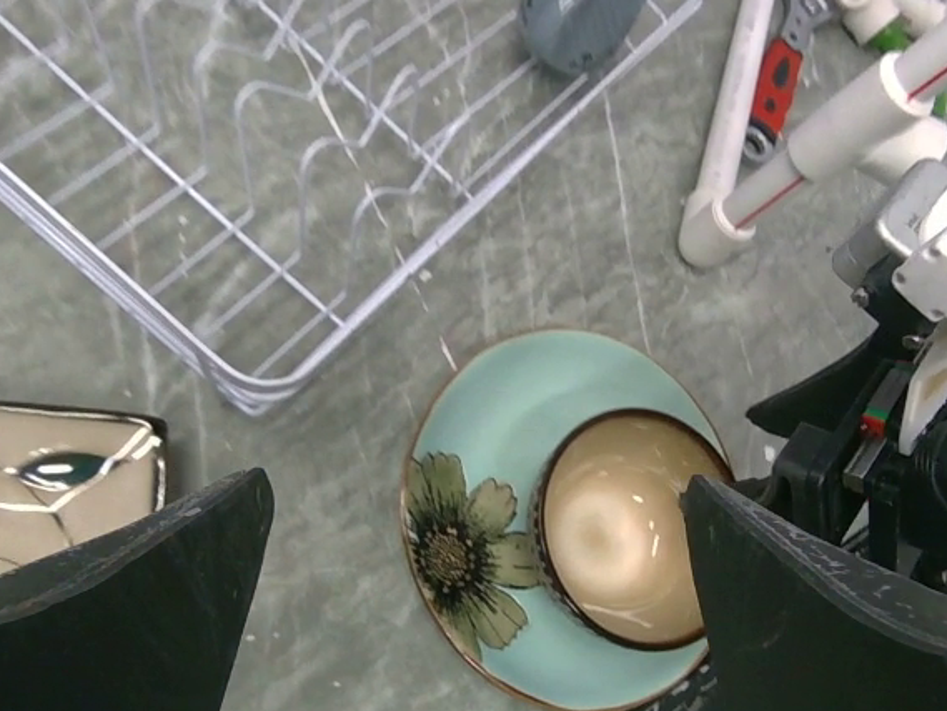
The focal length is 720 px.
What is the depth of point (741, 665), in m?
0.113
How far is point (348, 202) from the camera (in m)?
0.403
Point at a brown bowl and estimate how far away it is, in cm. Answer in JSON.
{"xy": [608, 517], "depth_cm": 38.3}
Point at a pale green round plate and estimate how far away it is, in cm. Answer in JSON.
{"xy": [550, 378], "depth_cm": 40.3}
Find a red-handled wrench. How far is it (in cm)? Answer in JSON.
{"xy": [774, 90], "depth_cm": 54.7}
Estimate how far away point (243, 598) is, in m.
0.136
